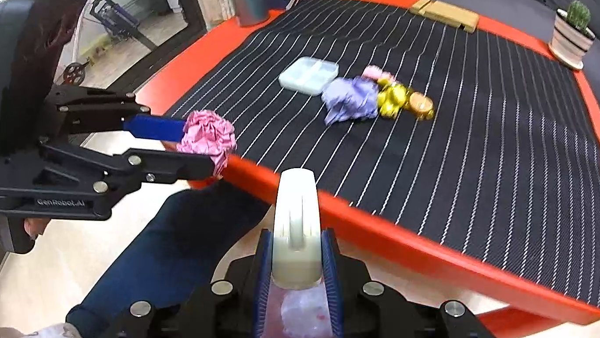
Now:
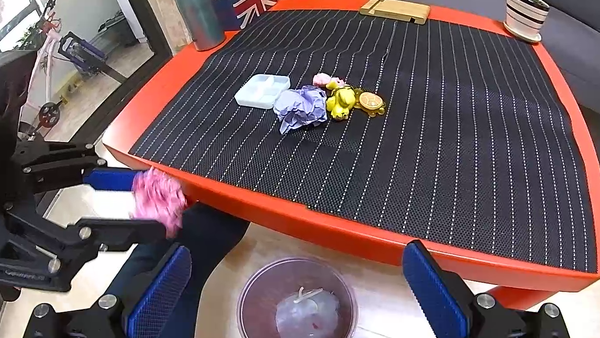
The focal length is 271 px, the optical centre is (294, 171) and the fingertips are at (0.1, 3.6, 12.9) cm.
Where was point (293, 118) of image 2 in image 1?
[341, 109]
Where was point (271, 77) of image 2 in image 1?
[318, 62]
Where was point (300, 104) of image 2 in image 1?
[352, 95]
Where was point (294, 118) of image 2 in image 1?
[342, 109]
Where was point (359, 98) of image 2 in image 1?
[409, 98]
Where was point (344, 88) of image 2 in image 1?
[396, 85]
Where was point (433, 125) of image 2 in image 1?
[478, 138]
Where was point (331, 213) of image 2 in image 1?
[373, 214]
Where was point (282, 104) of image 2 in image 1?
[333, 92]
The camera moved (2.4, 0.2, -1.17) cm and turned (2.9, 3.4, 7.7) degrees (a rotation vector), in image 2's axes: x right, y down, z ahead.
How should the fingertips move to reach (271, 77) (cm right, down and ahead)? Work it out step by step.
Match in image 1: (318, 62)
Lens distortion: too large to triangulate
Depth ≈ 34.0 cm
Right of the camera ≈ -3.0 cm
Down from the camera ≈ -12.3 cm
Offset = (right, down, depth) - fingertips = (-3.0, -12.3, 34.0) - (0.1, 3.6, 12.9) = (-3.1, -15.9, 21.1) cm
Would the fingertips close on that exact spot? no
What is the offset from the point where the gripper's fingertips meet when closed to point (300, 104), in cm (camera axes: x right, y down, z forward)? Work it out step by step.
Match in image 1: (352, 95)
Lens distortion: too large to triangulate
Depth ≈ 25.4 cm
Right of the camera = (x - centre x) × depth / focal length = (300 - 294) × 25.4 / 271 = 0.6 cm
Down from the camera = (y - centre y) × depth / focal length = (104 - 171) × 25.4 / 271 = -6.3 cm
Offset = (right, down, depth) - fingertips = (0.6, -6.3, 25.4) - (0.1, 3.6, 12.9) = (0.5, -9.9, 12.5) cm
Would the fingertips close on that exact spot? no
